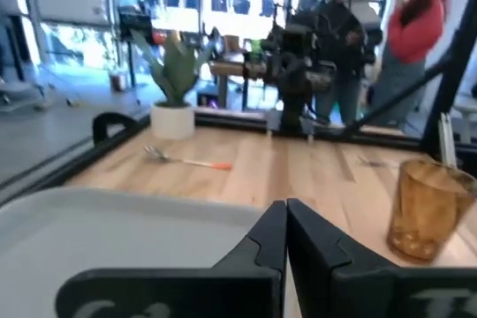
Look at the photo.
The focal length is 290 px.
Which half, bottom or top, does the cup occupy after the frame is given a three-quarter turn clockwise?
top
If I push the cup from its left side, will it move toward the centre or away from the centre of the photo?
away from the centre
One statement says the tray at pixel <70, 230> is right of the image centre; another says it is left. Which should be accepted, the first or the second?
the second
